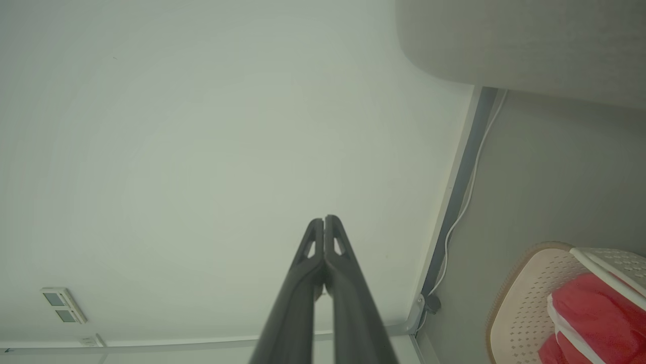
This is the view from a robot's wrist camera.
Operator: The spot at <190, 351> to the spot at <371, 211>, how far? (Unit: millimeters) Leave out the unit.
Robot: 884
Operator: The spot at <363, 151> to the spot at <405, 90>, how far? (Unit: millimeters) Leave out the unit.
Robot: 182
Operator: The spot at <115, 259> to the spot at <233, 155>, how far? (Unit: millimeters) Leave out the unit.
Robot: 520
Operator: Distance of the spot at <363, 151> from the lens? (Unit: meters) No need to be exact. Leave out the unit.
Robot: 0.68
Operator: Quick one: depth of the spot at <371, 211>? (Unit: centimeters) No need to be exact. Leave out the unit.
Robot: 77
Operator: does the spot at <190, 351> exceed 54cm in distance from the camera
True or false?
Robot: True.
